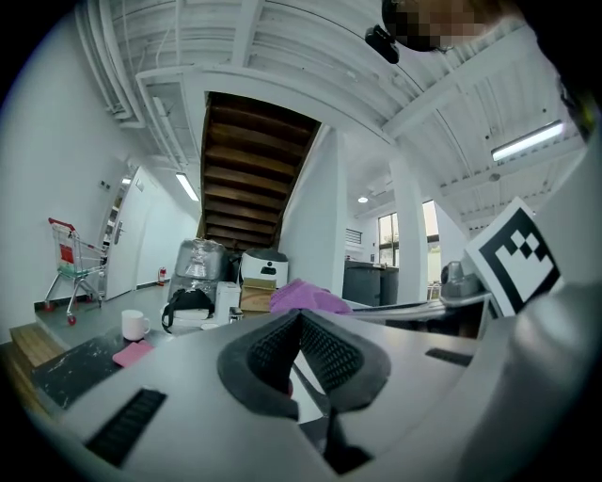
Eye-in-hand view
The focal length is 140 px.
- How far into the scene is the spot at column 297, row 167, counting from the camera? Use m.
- 1.72 m
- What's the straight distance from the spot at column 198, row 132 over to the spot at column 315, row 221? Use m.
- 1.84 m
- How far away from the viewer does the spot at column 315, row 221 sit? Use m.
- 1.39 m
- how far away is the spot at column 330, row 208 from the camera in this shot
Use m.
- 1.16 m
